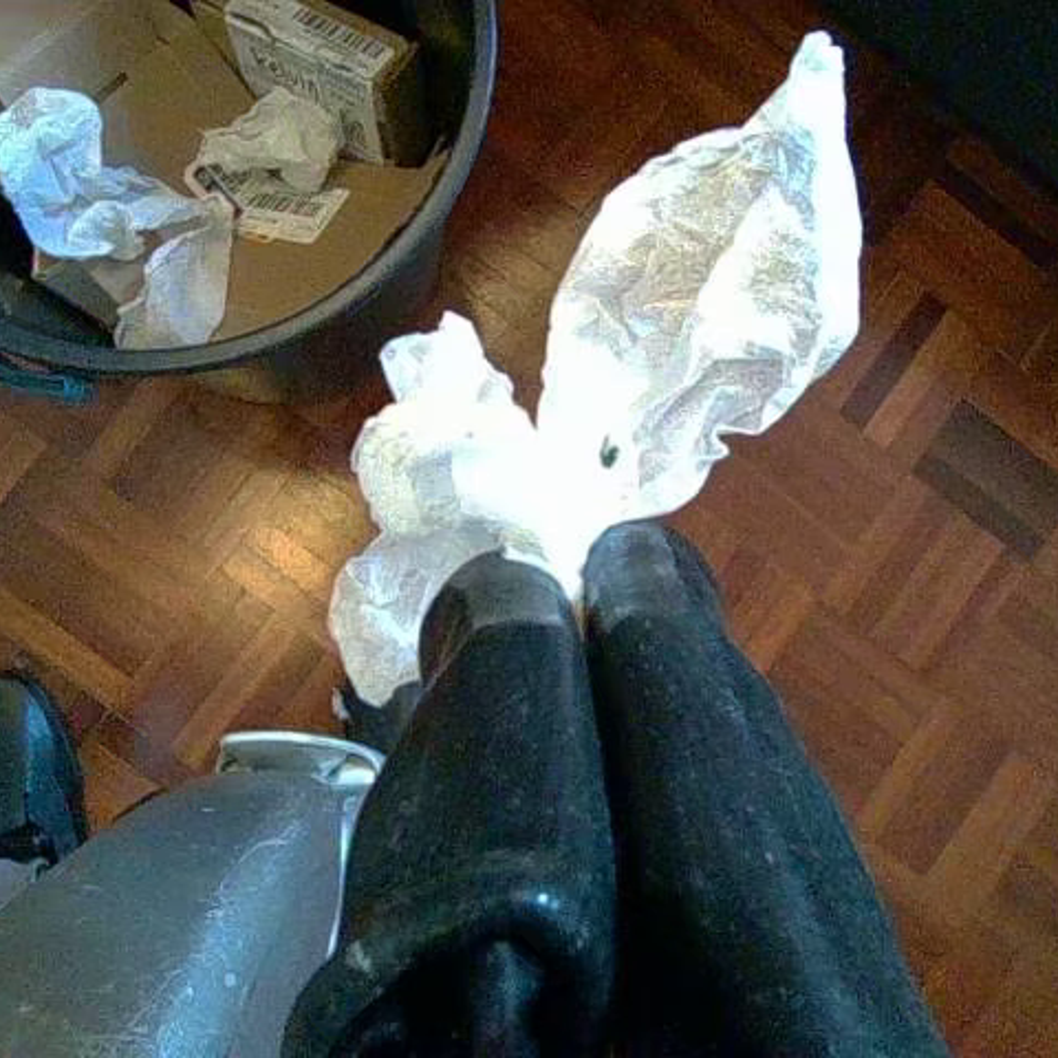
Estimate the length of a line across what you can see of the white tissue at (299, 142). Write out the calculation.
Physical size ≈ 5.8 cm
Edge pixels: (233, 124), (337, 152)
Size in pixels = √((337 - 233)² + (152 - 124)²) = 108 px
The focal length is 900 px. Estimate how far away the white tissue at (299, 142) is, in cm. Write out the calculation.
Depth = focal length · physical size / size in pixels = 900 · 5.8 / 108 = 48.3 cm
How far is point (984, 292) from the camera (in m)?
0.70
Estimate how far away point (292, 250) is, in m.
0.52
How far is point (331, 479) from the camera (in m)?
0.64
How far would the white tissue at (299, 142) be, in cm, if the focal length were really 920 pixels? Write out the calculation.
Depth = focal length · physical size / size in pixels = 920 · 5.8 / 108 = 49.4 cm
